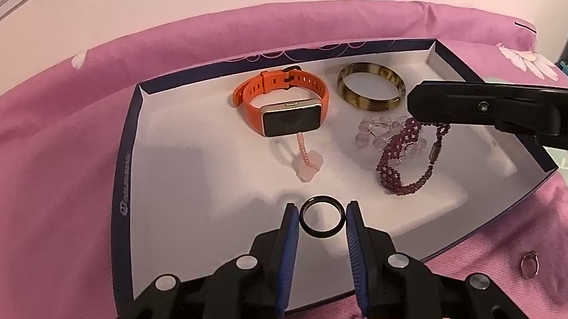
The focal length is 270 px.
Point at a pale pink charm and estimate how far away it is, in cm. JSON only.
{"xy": [304, 173], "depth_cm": 17.1}
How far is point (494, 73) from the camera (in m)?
0.280
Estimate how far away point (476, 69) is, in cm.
27.6
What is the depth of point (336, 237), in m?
0.146
